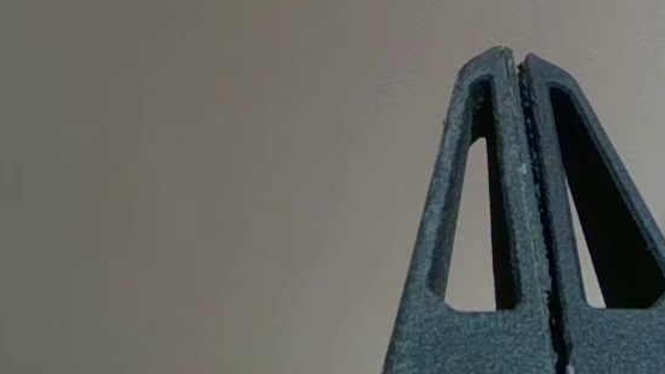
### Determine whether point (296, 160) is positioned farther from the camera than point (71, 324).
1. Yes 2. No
2. No

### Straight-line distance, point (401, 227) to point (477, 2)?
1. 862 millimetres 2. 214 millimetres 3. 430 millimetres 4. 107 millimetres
2. 214 millimetres

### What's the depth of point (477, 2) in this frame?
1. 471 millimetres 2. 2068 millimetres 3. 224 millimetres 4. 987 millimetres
1. 471 millimetres

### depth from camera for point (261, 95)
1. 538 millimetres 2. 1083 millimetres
1. 538 millimetres

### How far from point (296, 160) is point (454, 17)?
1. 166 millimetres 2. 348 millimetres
1. 166 millimetres

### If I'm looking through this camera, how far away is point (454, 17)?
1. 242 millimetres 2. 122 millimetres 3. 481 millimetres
3. 481 millimetres

